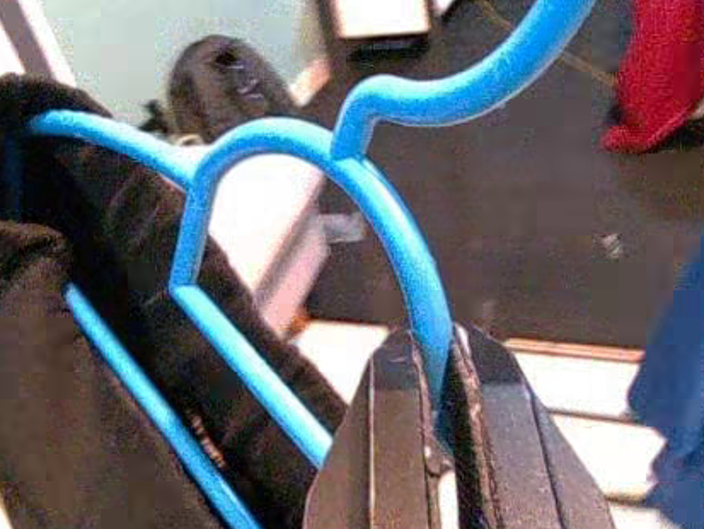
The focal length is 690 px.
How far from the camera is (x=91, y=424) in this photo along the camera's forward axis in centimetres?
15.1

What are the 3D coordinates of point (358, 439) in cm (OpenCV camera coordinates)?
(0.1, 2.0, 8.0)

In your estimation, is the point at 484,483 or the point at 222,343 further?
the point at 222,343

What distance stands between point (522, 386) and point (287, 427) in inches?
2.11

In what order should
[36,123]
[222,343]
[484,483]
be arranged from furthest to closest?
[36,123] → [222,343] → [484,483]

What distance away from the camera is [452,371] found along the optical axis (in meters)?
0.093

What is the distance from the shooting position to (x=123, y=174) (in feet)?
0.615

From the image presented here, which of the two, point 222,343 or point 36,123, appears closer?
point 222,343

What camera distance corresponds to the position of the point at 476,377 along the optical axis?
88 mm

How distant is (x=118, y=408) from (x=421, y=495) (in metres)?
0.102

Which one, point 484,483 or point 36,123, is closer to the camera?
point 484,483

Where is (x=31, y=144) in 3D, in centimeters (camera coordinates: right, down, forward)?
(-8.8, -3.3, 19.2)

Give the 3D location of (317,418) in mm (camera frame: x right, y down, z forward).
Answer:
(-7, 31, 139)

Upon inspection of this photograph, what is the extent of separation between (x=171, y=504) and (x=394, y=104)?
0.314 feet

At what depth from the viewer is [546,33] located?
78 millimetres

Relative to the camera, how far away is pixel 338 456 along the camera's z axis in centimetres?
7.9

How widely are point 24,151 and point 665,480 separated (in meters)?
0.619

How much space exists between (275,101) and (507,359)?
1556 mm

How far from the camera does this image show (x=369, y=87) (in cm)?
9.3

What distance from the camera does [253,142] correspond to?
12.3cm

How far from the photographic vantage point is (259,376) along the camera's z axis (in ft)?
0.440

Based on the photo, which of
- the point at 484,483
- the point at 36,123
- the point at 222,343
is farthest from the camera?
the point at 36,123

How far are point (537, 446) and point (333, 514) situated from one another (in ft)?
0.079
